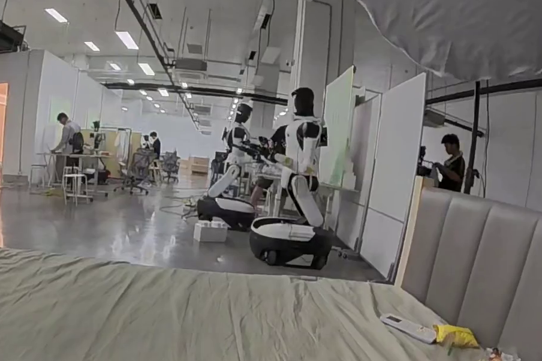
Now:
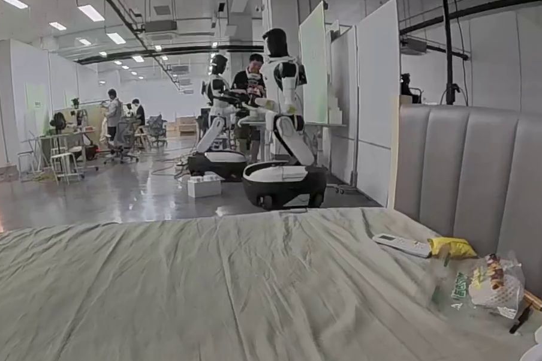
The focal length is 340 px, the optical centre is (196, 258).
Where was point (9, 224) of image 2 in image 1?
[11, 235]
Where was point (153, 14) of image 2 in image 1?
[185, 51]
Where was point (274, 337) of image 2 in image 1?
out of view
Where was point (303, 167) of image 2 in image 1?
[311, 227]
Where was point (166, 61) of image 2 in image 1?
[190, 99]
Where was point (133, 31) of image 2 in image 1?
[163, 65]
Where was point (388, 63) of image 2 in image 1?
[409, 137]
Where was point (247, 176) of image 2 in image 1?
[254, 228]
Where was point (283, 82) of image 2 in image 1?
[304, 142]
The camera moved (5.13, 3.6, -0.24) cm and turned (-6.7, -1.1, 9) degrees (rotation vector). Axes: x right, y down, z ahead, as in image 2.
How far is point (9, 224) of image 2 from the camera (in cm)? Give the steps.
Same point in image 1: (11, 235)
Lens distortion: too large to triangulate
Depth by eye ≈ 333.5 cm
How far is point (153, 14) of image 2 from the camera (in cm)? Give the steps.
Same point in image 1: (185, 51)
Lens distortion: too large to triangulate
Depth by eye ≈ 623.9 cm
